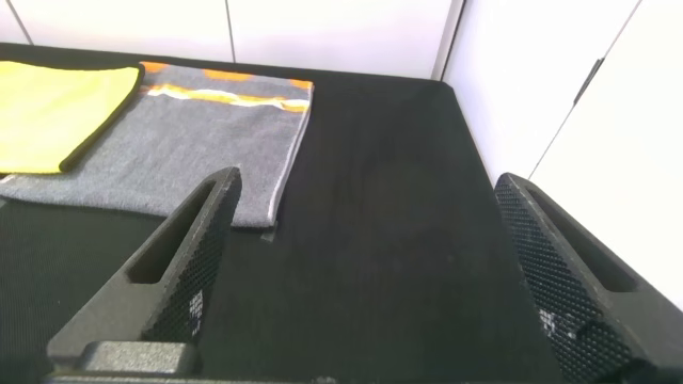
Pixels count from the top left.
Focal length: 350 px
Question: Camera distance of point <22, 162>?
A. 0.604 meters B. 0.425 meters C. 0.858 meters D. 0.299 meters
Answer: B. 0.425 meters

Question: Guess how far point <133, 363> is from the lens.
A. 0.061 meters B. 0.111 meters C. 0.033 meters
Answer: A. 0.061 meters

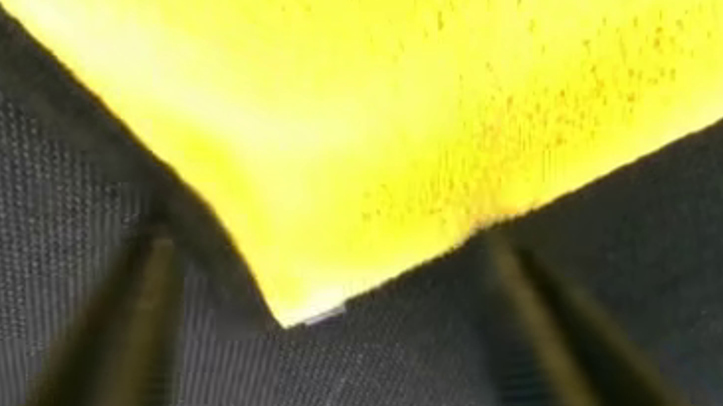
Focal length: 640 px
Question: Camera distance of point <248, 8>?
A. 0.021 meters B. 0.044 meters C. 0.094 meters
Answer: C. 0.094 meters

Question: Guess how far point <34, 109> is from the lens.
A. 0.018 meters B. 0.106 meters C. 0.059 meters D. 0.032 meters
Answer: B. 0.106 meters

